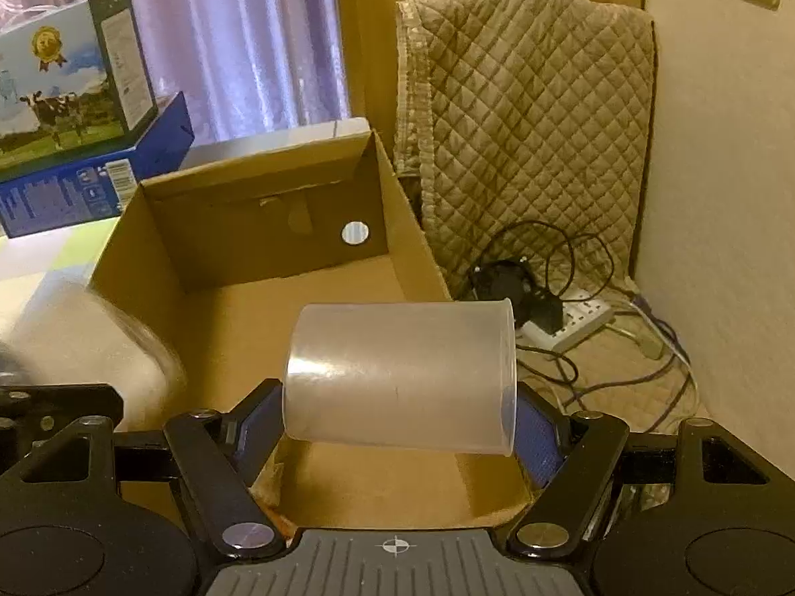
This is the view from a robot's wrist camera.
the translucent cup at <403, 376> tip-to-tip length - 0.062 m.
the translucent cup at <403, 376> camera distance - 0.128 m.
